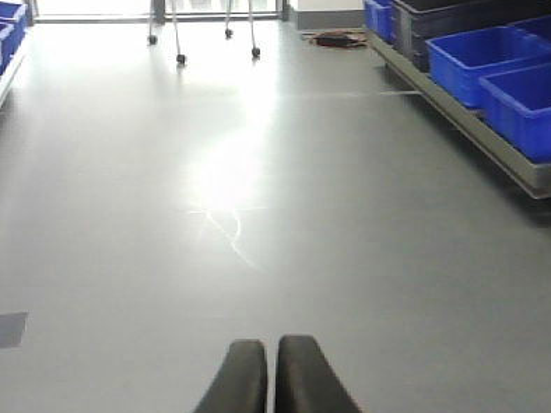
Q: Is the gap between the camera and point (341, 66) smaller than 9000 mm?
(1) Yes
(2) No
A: 1
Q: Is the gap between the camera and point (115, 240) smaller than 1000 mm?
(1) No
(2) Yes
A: 1
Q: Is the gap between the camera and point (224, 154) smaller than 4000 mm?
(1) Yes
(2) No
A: 1
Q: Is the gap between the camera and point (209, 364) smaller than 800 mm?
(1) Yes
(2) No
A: 2
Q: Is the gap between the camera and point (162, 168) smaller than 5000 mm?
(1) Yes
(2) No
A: 1
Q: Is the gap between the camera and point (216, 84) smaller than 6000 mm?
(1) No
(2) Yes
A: 2
